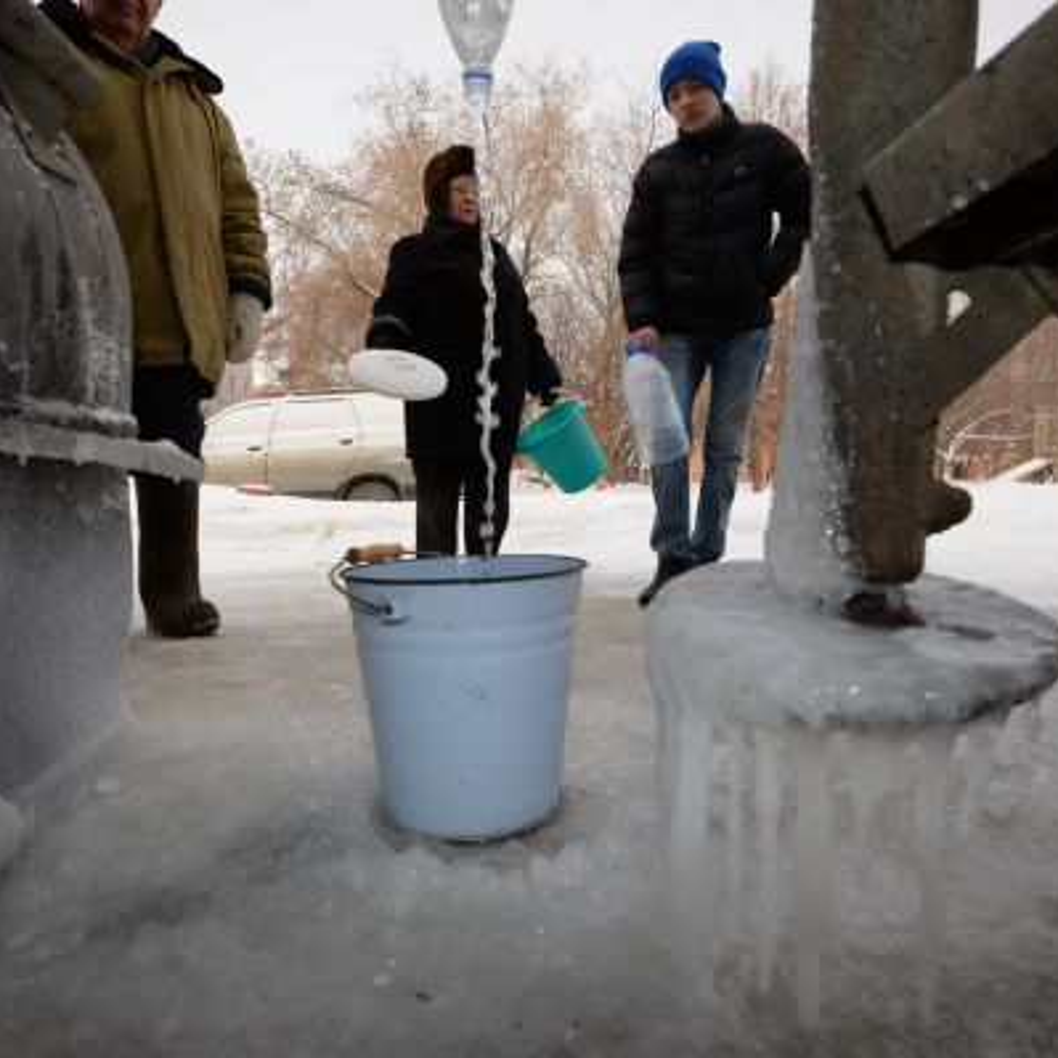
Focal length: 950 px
Input: Tell me which of the black boot at [171, 560] and the white metal bucket at [468, 688] is more distant from the lens. Use a full sentence.
Output: Between the black boot at [171, 560] and the white metal bucket at [468, 688], the more distant from the lens is the black boot.
Input: I wonder if the surface at [871, 361] is further away from the camera than the surface at [661, 221]. (Y/N)
Output: N
Input: From the camera, how far is the surface at [677, 239]? Use a full sentence.
Output: The range from the camera to the surface at [677, 239] is 1.99 metres.
Input: what is distance between the surface at [677, 239] and the surface at [661, 221]
Use a full sentence.
Output: The surface at [661, 221] lies at a distance from the surface at [677, 239] of about 0.08 metres.
Input: What's the range from the camera to the surface at [526, 706]? Use a full sentence.
Output: The distance from the camera to the surface at [526, 706] is 1.04 metres.
